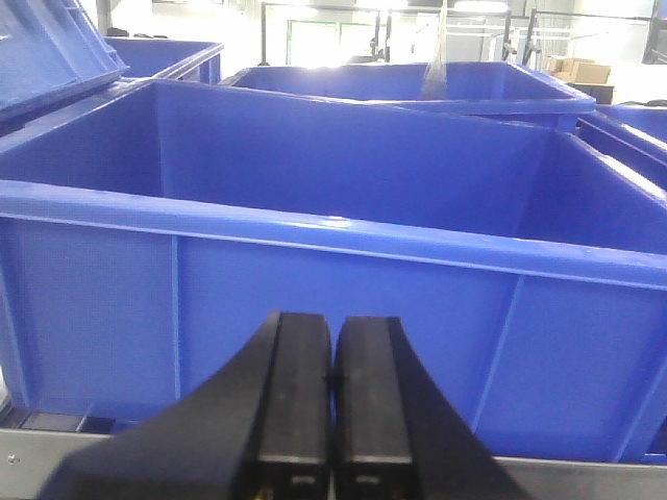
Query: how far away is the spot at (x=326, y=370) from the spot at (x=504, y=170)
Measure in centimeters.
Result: 57.0 cm.
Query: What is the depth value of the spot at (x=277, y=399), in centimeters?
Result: 8.5 cm.
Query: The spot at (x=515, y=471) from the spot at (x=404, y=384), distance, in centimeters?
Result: 31.7 cm.
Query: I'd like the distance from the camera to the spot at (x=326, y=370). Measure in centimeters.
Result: 9.5 cm.
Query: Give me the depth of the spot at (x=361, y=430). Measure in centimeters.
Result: 7.7 cm.
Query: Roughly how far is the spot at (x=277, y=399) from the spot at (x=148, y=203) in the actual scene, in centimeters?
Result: 21.0 cm.
